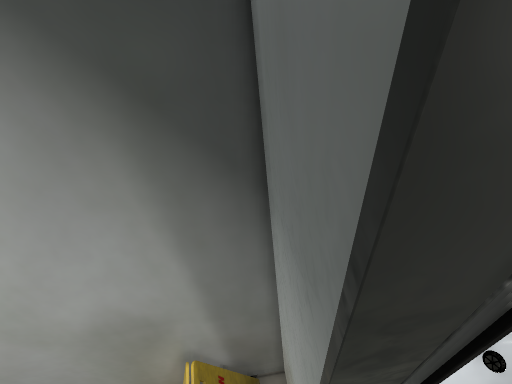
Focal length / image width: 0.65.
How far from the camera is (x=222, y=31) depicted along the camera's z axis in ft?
1.311

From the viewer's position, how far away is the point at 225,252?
0.756 meters

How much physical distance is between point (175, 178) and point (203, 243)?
203mm

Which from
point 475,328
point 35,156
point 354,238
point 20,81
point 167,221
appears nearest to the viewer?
point 354,238

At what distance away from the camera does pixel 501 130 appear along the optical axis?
81 mm

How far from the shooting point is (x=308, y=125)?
193mm

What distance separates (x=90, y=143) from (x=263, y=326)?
0.861 meters

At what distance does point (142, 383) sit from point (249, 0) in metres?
1.509

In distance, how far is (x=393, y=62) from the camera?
8.4cm

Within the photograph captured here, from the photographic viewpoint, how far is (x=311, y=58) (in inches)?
6.37

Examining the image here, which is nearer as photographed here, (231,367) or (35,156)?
(35,156)

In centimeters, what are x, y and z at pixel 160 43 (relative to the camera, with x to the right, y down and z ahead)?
(-11.3, -17.5, 39.9)

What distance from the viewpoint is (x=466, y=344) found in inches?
9.06

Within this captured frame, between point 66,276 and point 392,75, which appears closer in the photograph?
point 392,75

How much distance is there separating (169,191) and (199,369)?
2.436ft

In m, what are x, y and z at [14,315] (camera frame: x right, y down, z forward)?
(-0.589, 0.301, 0.827)

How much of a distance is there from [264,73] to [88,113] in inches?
9.86

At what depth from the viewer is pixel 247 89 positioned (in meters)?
0.461

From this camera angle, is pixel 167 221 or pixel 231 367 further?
pixel 231 367

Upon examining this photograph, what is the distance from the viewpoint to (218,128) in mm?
503

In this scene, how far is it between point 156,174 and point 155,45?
0.703 feet

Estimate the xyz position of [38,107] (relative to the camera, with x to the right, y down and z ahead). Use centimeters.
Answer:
(-28.0, -10.9, 43.6)

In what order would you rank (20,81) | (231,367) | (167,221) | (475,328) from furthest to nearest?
1. (231,367)
2. (167,221)
3. (20,81)
4. (475,328)
